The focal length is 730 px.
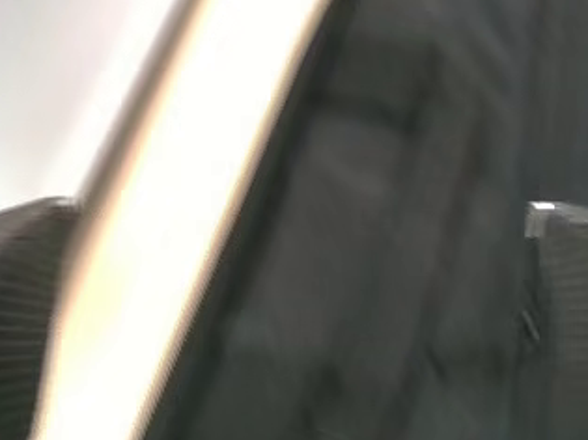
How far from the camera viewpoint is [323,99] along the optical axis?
0.933 feet

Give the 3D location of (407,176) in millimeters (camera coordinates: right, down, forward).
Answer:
(40, -16, 263)

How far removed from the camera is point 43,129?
27.1 cm

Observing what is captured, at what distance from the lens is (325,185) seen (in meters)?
0.260

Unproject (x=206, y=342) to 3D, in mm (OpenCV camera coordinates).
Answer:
(-26, 36, 223)

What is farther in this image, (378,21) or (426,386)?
(378,21)

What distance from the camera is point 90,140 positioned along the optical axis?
0.269 m

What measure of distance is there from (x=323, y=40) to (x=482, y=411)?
6.40 inches

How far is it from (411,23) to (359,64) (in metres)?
0.035

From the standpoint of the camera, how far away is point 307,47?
0.989 feet

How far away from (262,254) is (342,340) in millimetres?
39

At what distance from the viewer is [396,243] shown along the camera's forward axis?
9.69 inches

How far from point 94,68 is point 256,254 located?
112 millimetres

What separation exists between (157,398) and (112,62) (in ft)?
0.477

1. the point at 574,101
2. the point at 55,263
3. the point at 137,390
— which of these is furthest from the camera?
the point at 574,101

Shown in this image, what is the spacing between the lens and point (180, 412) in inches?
8.26

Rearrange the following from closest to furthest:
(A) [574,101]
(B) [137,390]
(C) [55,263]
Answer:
(C) [55,263]
(B) [137,390]
(A) [574,101]

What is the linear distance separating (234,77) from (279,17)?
4.3cm

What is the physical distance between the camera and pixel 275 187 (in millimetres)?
259

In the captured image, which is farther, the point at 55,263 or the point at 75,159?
the point at 75,159

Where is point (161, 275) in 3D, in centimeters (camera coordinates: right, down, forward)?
(-4.3, 1.7, 23.8)

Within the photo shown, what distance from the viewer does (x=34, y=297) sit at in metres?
0.085

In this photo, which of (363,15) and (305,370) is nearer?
(305,370)
